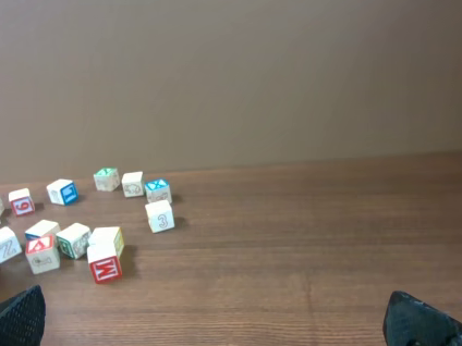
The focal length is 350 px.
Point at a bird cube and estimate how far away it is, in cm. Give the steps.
Position in the image: (160, 218)
Edge pixels: (157, 201), (163, 230)
Size in pixels = sqrt((163 - 157)^2 + (230 - 201)^2) = 30 px
Actual size ≈ 3.9 cm
Depth = focal length * actual size / size in pixels = 350 * 3.9 / 30 = 45.5 cm
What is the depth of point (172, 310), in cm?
34.0
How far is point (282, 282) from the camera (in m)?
0.359
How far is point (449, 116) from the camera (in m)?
0.583
